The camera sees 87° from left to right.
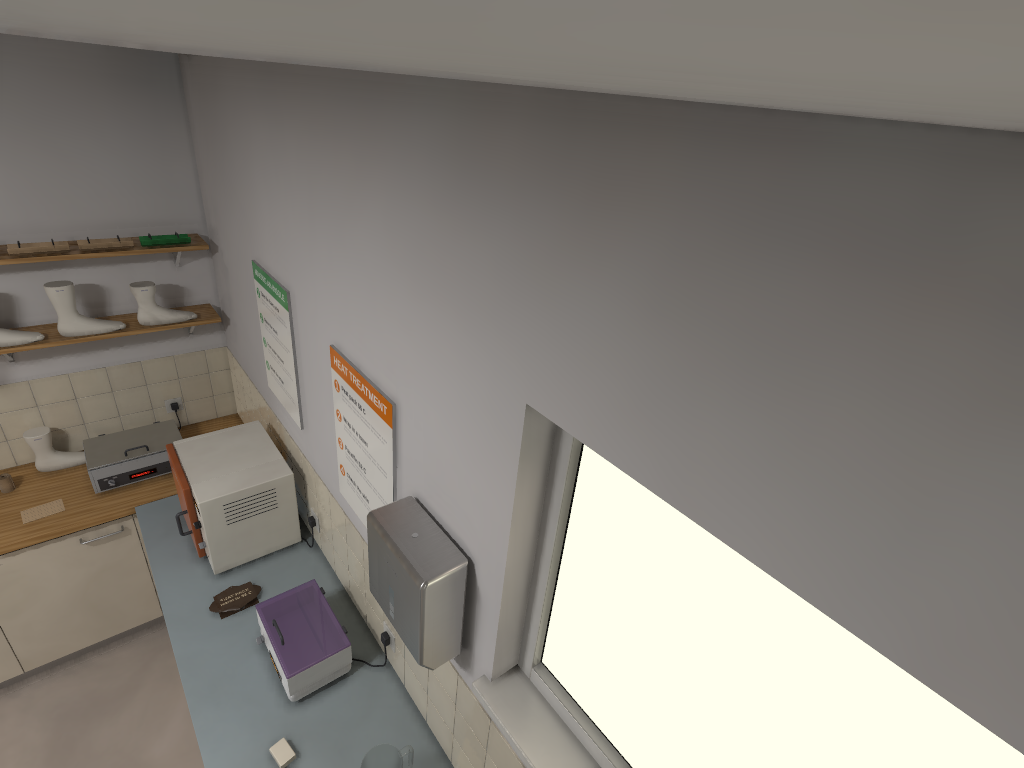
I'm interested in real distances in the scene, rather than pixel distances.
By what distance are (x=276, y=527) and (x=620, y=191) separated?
2180 millimetres

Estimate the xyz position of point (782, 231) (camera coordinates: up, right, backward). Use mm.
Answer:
(158, 280, -559)

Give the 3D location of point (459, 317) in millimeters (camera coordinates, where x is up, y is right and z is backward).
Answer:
(134, -106, -1085)

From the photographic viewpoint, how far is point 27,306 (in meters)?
2.481

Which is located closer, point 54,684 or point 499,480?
point 499,480

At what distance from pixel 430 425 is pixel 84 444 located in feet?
7.818

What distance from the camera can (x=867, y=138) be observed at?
483 mm

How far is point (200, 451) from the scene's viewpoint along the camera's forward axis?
233.6 centimetres

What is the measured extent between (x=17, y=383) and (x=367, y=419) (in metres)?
2.178

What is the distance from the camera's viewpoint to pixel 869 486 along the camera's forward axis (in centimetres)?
54.9

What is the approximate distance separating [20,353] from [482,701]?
2.707 metres

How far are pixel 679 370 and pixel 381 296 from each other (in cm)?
86.9

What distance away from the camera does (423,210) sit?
1.099m

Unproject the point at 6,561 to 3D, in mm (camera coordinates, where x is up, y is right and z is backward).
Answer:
(-774, -2203, -2353)

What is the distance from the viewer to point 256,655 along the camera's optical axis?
1.970m

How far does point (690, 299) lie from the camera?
662mm

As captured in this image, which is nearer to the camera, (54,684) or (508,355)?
(508,355)

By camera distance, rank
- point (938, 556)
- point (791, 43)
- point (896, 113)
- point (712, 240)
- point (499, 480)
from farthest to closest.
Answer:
point (499, 480) > point (712, 240) > point (938, 556) > point (896, 113) > point (791, 43)

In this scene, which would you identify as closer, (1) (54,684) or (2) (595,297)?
(2) (595,297)

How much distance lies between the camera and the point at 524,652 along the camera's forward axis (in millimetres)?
1366

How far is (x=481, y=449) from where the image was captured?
3.727 feet

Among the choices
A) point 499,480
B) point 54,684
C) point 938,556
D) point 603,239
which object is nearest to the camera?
point 938,556

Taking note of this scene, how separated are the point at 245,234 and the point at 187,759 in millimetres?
2360
